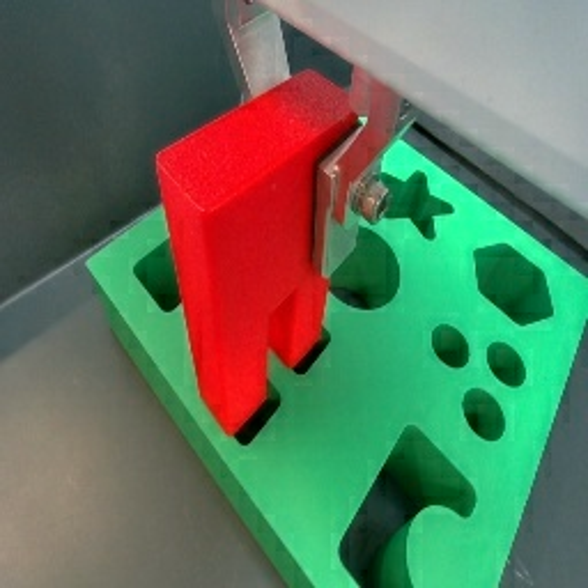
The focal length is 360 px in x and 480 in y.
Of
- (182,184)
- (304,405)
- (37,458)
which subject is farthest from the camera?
(37,458)

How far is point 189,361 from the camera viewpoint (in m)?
0.180

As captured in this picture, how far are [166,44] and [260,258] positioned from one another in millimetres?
212

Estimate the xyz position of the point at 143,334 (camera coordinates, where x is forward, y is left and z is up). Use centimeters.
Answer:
(18.5, 7.4, -1.6)

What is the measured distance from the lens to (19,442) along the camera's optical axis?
20.0 cm

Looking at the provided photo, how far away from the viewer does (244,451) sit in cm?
16.2

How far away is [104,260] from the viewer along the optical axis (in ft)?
0.669

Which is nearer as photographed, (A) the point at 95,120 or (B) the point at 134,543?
(B) the point at 134,543

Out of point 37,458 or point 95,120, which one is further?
point 95,120

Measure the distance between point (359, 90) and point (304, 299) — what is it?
6.9cm

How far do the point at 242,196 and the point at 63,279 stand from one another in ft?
0.706

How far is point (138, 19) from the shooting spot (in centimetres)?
24.4

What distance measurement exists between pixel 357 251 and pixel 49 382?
0.207 meters

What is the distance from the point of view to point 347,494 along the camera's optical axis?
0.518ft

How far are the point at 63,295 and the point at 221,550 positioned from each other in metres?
0.169

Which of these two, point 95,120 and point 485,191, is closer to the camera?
point 95,120

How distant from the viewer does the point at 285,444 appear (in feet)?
0.544

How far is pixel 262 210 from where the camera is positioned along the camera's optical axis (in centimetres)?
10.5

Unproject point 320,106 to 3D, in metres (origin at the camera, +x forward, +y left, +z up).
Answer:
(0.113, -0.010, 0.044)

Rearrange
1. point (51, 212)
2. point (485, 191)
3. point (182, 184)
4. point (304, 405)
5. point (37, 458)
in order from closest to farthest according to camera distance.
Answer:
point (182, 184)
point (304, 405)
point (37, 458)
point (51, 212)
point (485, 191)

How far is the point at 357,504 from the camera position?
15.7 centimetres

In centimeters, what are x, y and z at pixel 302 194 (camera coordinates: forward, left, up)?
(11.4, -0.5, 2.4)

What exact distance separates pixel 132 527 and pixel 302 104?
0.582ft
